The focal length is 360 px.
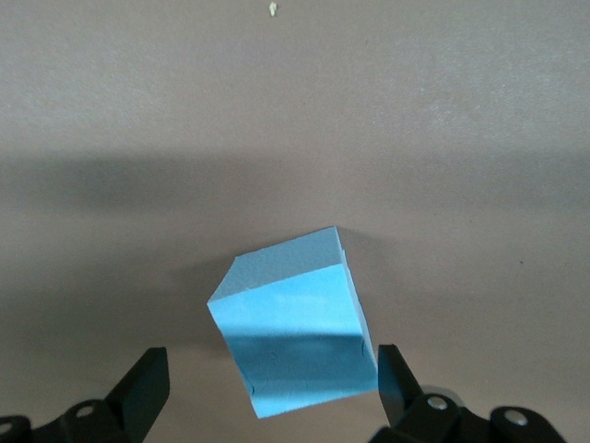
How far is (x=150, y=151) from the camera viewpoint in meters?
0.188

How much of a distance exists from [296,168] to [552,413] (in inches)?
8.86

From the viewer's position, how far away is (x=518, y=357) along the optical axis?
0.217m

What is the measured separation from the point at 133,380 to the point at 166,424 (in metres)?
0.140

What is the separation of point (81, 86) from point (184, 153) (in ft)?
0.200

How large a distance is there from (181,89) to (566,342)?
265mm

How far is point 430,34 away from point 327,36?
0.166ft

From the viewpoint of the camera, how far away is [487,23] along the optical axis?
0.172 meters

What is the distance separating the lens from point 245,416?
0.760 feet

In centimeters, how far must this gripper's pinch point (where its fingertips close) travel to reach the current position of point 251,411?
9.3

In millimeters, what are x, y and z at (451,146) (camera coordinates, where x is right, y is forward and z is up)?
(81, 187, 40)

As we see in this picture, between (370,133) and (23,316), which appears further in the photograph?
(23,316)

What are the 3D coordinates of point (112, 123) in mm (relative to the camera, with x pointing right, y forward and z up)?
(-97, 185, 52)

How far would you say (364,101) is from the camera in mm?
182

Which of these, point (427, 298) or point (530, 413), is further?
point (427, 298)

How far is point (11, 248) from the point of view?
203mm

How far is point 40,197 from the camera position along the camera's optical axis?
19.5 cm

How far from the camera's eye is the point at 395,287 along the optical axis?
20.7 centimetres

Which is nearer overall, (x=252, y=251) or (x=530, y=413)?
(x=530, y=413)

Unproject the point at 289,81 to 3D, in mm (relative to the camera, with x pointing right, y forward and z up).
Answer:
(-4, 180, 72)

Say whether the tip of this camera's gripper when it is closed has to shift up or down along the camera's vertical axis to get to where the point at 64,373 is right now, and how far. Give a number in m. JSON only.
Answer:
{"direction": "down", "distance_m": 0.035}

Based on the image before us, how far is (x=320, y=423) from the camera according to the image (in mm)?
232

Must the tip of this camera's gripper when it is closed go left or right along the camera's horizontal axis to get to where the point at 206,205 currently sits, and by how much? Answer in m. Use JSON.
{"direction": "left", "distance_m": 0.040}

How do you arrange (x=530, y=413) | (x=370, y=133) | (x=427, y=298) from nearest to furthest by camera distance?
(x=530, y=413), (x=370, y=133), (x=427, y=298)

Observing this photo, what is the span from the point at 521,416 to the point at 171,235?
175 mm

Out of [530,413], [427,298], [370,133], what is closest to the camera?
[530,413]

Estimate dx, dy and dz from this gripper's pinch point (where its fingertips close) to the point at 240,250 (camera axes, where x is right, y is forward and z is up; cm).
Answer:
(-2.2, 3.9, 4.4)
